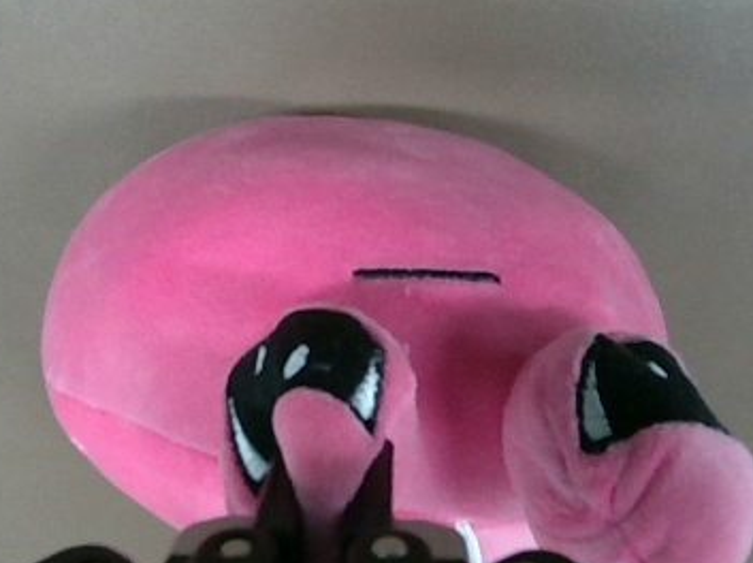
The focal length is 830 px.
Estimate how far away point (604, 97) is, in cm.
31.3
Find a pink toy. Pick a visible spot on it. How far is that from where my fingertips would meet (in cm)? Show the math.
Where the fingertips would meet: at (332, 517), depth ~ 16.4 cm
Pink toy: at (295, 355), depth ~ 15.5 cm
Ahead = object depth - fingertip depth = 15.5 - 16.4 = -0.9 cm
Right of the fingertips ~ -0.6 cm
Down from the fingertips ~ -3.4 cm
Total distance = sqrt(ahead**2 + right**2 + down**2) = sqrt((-0.9)**2 + (-0.6)**2 + (-3.4)**2) = 3.6 cm
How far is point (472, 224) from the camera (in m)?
0.20
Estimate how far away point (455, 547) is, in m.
0.13
